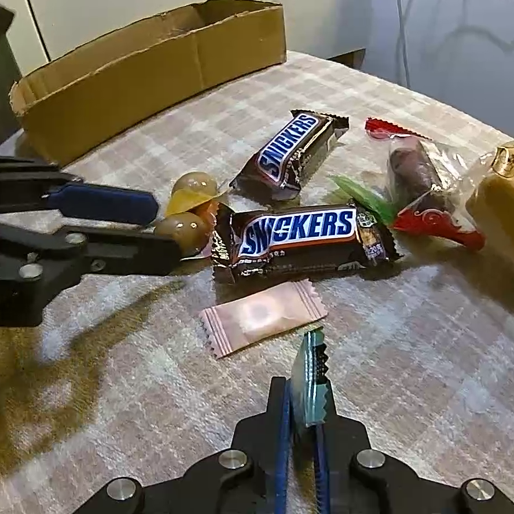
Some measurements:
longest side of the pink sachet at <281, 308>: 4.9 centimeters.
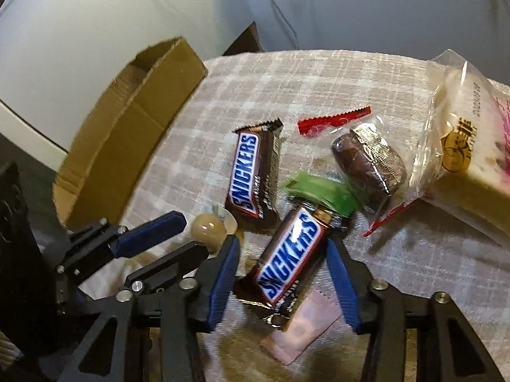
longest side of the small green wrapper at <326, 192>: 4.4 centimeters.
